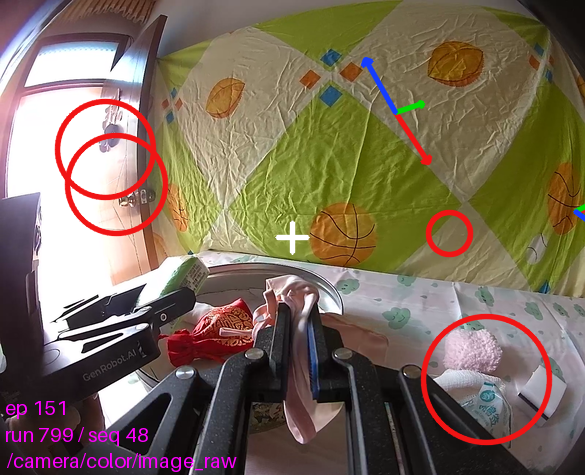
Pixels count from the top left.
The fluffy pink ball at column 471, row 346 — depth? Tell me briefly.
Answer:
It's roughly 0.168 m from the lens.
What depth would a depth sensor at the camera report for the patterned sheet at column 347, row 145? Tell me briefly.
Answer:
It's 0.391 m away.
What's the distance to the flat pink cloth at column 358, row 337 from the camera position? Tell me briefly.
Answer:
About 0.121 m.
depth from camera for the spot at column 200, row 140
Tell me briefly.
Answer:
It's 0.553 m away.
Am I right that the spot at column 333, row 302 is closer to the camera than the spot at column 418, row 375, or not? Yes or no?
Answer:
no
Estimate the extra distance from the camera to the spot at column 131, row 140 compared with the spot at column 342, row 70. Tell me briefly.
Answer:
That's about 0.300 m.
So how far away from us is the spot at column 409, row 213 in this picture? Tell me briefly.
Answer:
Around 0.384 m.
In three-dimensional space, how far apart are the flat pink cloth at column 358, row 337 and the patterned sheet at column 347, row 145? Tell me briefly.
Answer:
Roughly 0.376 m.
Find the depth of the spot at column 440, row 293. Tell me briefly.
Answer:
Looks like 0.356 m.
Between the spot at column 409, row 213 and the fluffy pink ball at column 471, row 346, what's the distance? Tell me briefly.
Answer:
Roughly 0.278 m in a straight line.
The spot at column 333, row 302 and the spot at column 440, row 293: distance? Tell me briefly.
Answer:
I'd say 0.253 m.
